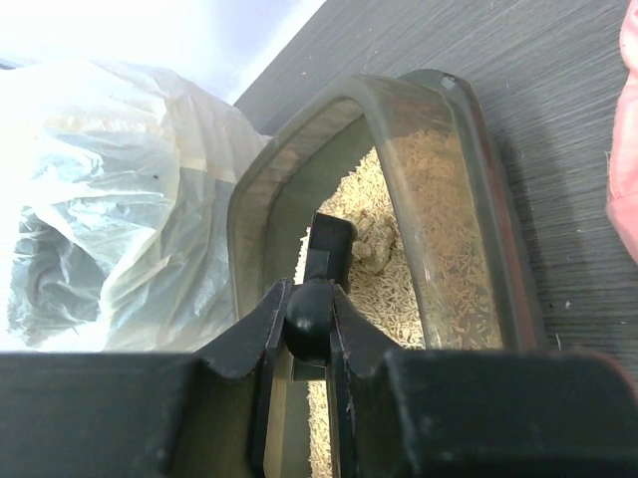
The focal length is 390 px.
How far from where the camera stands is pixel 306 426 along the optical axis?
0.363 metres

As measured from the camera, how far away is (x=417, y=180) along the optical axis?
0.192 meters

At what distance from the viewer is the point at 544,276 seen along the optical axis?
0.227 meters

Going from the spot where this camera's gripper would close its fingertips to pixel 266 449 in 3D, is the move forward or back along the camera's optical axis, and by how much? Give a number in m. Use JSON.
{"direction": "back", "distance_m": 0.081}

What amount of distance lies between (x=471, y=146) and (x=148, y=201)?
0.220 metres

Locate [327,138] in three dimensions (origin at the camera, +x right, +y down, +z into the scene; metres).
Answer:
(0.011, -0.086, 0.322)

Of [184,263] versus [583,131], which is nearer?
[583,131]

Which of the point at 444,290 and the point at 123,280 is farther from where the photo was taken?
the point at 123,280

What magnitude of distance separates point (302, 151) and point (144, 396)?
0.306 m

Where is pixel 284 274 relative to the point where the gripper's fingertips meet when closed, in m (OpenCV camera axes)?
(-0.027, 0.013, 0.248)

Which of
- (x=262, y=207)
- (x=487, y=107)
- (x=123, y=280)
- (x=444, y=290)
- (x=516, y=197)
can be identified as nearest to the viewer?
(x=444, y=290)

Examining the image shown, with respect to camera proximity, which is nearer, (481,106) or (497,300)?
(497,300)

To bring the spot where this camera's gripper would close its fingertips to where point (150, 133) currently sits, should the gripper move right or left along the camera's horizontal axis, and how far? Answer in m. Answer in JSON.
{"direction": "left", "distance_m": 0.118}

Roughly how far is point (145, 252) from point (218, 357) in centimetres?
26.6

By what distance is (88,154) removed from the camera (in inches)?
9.88

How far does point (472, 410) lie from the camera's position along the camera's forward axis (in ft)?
0.103

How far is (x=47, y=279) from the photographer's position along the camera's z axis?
33.2 centimetres

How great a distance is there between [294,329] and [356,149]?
260 millimetres

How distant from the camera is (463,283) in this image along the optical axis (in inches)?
7.01

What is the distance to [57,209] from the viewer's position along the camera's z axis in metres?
0.269

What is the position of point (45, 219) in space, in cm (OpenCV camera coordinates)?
(-19.0, -1.7, 27.5)

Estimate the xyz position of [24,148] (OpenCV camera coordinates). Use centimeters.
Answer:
(-18.3, -6.0, 24.5)

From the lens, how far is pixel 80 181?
10.15 inches

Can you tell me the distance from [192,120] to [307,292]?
0.915ft

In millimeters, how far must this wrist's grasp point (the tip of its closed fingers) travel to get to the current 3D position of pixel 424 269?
61

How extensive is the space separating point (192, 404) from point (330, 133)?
0.974 feet

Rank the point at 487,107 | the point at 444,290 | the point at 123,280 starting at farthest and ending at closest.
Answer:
the point at 123,280, the point at 487,107, the point at 444,290
